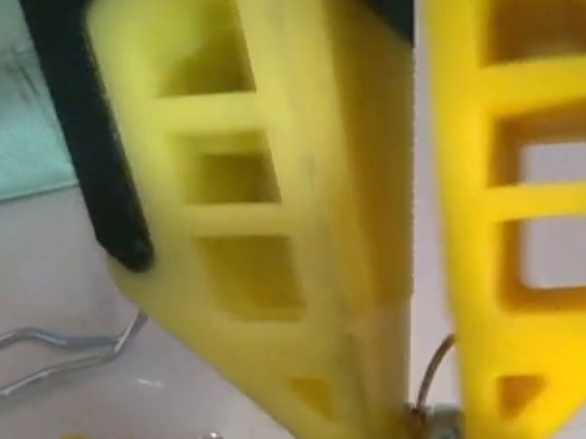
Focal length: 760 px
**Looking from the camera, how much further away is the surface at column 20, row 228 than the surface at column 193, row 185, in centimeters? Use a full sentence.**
The difference in camera distance, the surface at column 20, row 228 minus the surface at column 193, row 185, is 36.2 cm.

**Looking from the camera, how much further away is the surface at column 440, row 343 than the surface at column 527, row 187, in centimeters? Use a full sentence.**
The difference in camera distance, the surface at column 440, row 343 minus the surface at column 527, row 187, is 24.8 cm.

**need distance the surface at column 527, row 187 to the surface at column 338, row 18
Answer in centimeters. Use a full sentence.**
The vector from the surface at column 527, row 187 to the surface at column 338, row 18 has a length of 2.6 cm.

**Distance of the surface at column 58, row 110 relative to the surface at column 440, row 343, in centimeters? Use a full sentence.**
The Euclidean distance from the surface at column 440, row 343 to the surface at column 58, row 110 measures 25.7 cm.

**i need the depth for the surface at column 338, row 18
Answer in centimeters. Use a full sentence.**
The estimated depth of the surface at column 338, row 18 from the camera is 7.5 cm.

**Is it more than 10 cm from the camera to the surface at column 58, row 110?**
no

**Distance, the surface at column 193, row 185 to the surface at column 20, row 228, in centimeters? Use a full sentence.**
The distance of the surface at column 193, row 185 from the surface at column 20, row 228 is about 38.8 cm.

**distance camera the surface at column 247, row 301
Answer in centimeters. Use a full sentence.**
The distance between the lens and the surface at column 247, row 301 is 8.0 cm.

